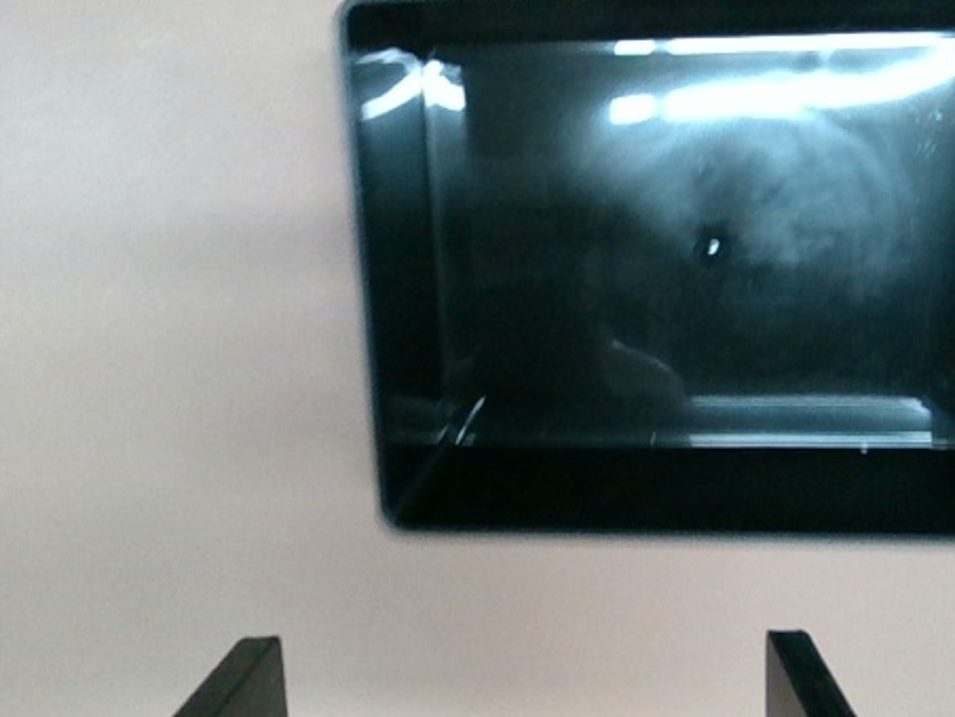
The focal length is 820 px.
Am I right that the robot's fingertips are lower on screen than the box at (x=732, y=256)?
Yes.
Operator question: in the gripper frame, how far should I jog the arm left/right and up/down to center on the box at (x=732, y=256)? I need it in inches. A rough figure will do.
It's 4 in to the right and 3 in up in the gripper's frame.
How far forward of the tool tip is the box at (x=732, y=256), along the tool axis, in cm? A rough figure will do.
Estimated 29 cm.
